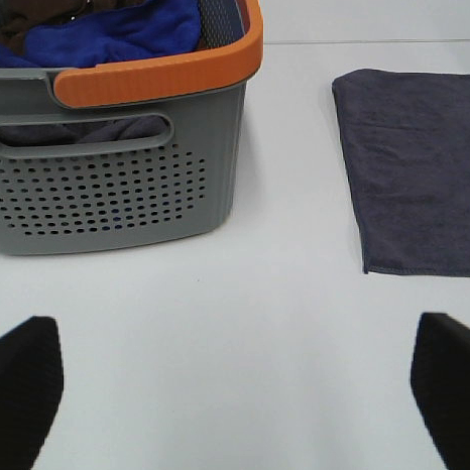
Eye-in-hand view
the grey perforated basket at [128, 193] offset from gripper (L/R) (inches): left: 3.2
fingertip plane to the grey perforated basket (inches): 10.8
